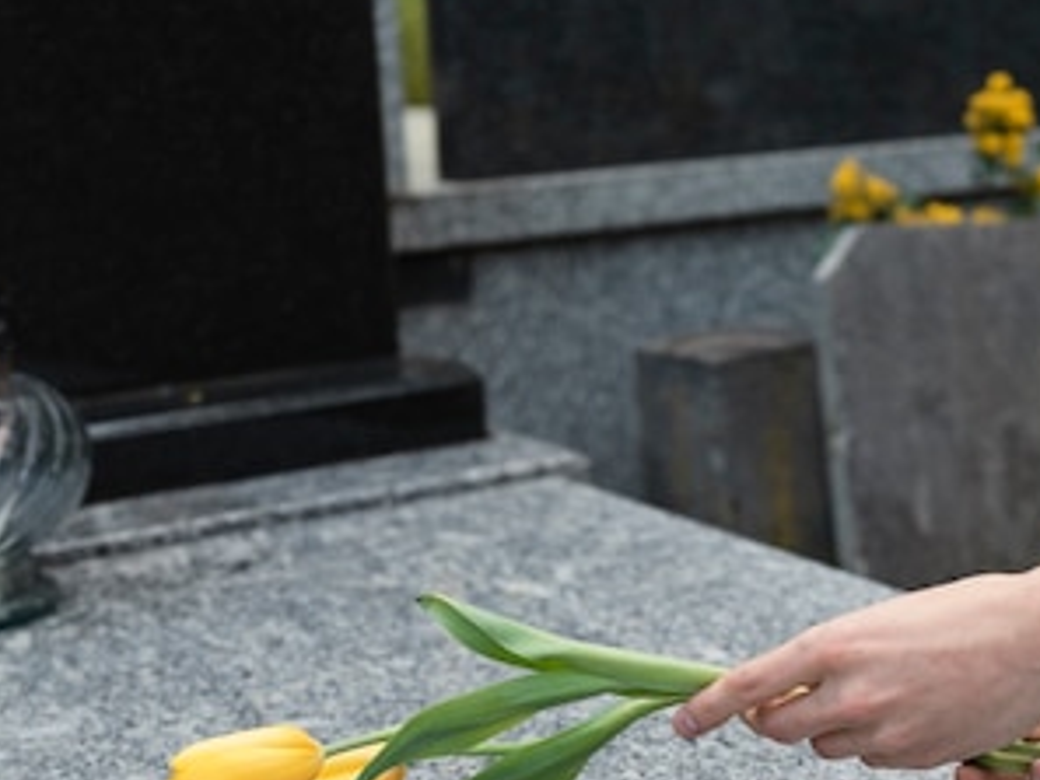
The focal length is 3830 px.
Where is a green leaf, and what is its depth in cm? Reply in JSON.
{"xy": [565, 652], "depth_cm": 163.8}
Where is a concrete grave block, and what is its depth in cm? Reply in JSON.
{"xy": [964, 400], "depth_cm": 298.3}
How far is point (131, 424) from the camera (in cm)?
234.5
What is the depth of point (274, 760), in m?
1.663
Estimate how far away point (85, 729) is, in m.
1.893
